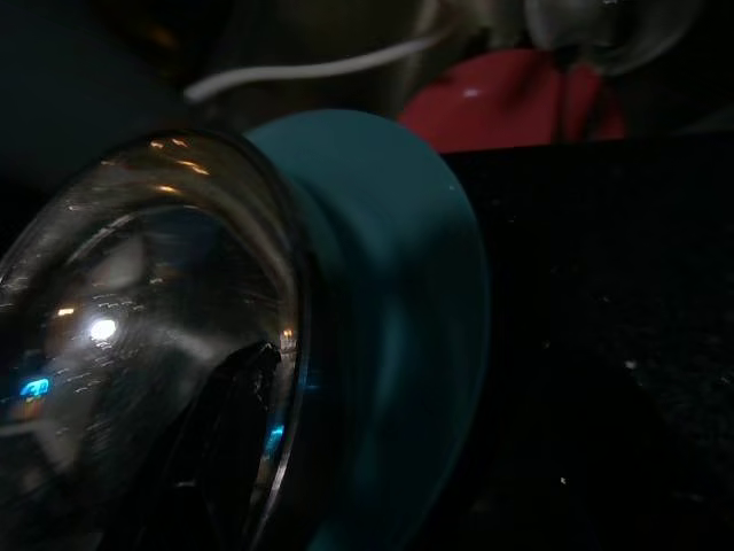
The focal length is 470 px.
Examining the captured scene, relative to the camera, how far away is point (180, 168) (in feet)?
0.543

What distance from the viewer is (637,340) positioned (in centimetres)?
13.2

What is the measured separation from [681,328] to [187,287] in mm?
156

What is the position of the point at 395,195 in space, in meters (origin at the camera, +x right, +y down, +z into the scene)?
(0.009, -0.029, 0.174)

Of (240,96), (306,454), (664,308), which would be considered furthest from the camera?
(240,96)

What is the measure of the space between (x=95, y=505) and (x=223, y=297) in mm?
77

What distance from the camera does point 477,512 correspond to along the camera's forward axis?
4.98 inches

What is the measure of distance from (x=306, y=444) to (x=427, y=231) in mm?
86

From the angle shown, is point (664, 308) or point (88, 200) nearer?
point (664, 308)

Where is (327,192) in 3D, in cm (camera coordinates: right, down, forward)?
(-1.8, -3.4, 19.6)

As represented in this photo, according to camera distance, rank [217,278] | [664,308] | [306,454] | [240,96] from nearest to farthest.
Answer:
1. [306,454]
2. [664,308]
3. [217,278]
4. [240,96]

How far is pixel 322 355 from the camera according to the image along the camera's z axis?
103 mm

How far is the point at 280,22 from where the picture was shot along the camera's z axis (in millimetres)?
376

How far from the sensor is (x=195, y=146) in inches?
6.14

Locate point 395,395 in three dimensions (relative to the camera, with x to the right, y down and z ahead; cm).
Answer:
(0.7, 3.7, 14.3)

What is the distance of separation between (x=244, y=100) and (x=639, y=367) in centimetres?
33.1

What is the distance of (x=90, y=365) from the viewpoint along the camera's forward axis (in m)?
0.175

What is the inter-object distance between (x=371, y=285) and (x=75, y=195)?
121mm

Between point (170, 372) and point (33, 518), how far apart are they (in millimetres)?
63

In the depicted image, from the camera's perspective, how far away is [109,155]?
0.176 metres

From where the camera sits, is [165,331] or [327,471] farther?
[165,331]

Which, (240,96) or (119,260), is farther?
(240,96)

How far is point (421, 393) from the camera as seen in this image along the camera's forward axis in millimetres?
140
